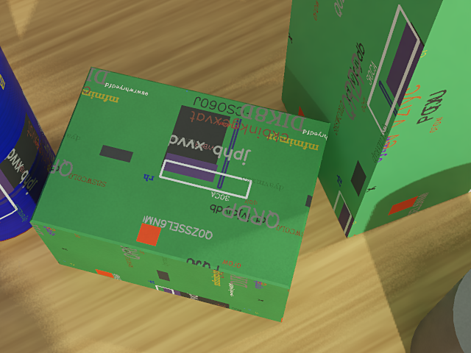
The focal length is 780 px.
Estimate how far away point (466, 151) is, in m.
0.270
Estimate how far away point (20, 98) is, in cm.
26.3
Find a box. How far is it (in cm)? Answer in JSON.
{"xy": [182, 192], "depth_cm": 26.7}
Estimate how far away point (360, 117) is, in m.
0.246
